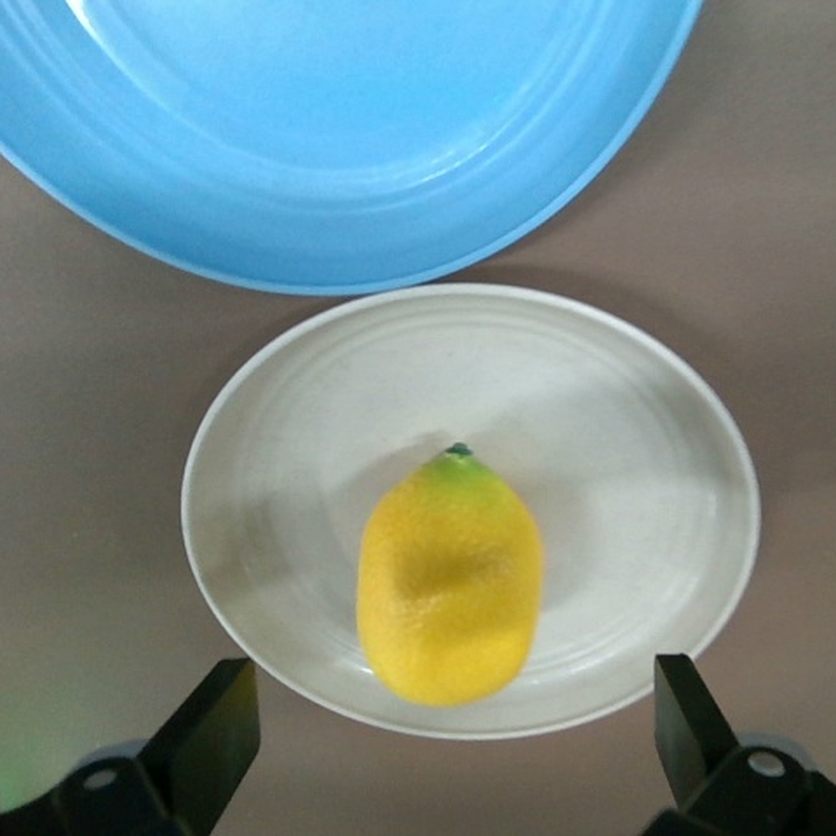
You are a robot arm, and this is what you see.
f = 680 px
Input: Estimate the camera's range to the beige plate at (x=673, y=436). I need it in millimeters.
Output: Roughly 220 millimeters.
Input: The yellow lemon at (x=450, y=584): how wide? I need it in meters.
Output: Roughly 0.058 meters.
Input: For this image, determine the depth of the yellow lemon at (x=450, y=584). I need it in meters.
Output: Roughly 0.198 meters.
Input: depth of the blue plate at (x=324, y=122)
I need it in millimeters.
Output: Roughly 180 millimeters.
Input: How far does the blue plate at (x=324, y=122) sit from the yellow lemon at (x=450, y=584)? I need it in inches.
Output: Roughly 5.2 inches.
